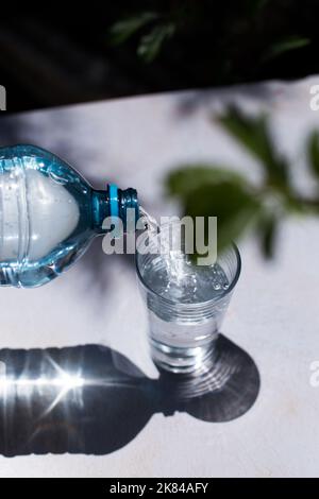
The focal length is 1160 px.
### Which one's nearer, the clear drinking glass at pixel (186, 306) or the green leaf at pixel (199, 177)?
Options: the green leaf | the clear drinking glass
the green leaf

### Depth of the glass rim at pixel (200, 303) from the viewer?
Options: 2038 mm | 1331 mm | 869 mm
869 mm

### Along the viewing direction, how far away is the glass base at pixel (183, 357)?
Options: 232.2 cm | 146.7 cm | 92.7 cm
92.7 cm

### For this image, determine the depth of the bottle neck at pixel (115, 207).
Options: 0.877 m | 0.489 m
0.877 m

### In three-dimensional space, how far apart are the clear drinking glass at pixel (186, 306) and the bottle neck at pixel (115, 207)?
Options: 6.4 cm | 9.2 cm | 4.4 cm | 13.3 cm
9.2 cm

